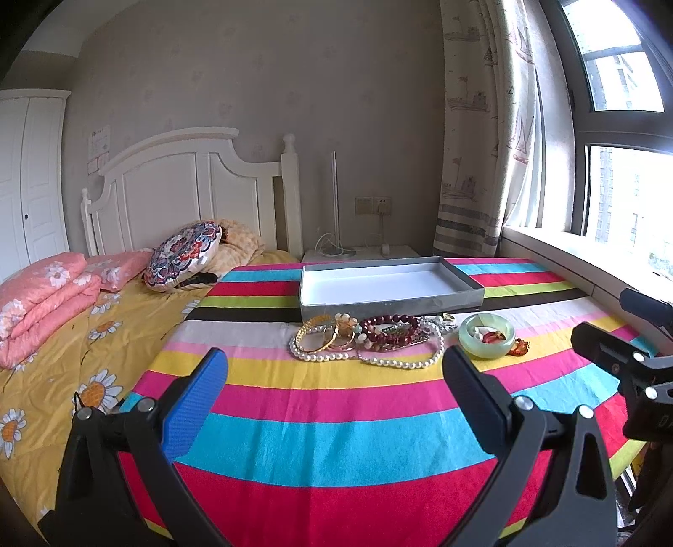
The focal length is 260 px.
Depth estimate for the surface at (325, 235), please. 1196 millimetres from the camera.
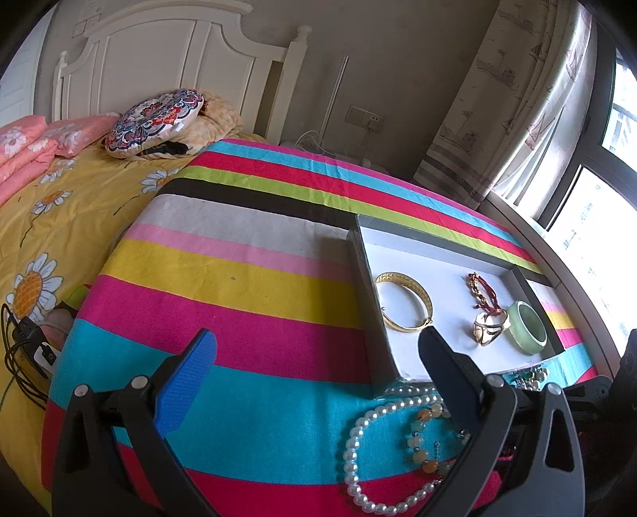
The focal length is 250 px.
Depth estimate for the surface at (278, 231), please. 238 millimetres from the camera.
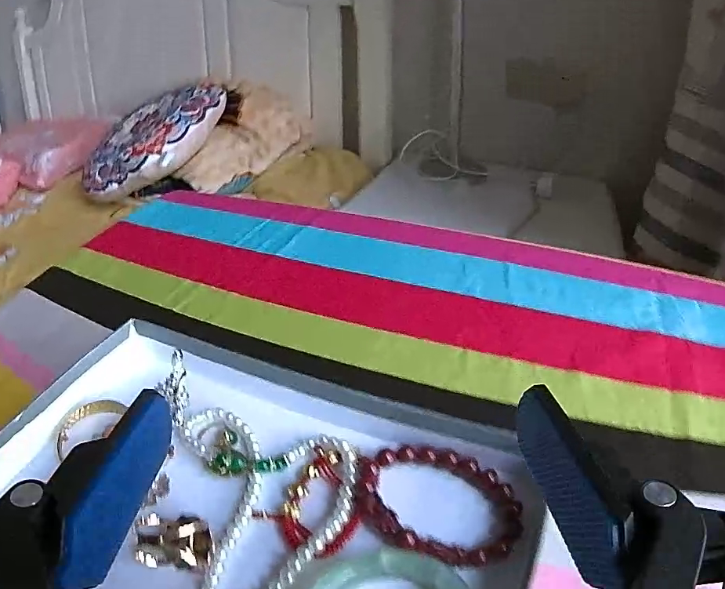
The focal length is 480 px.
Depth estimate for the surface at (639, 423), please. 268 millimetres from the camera.
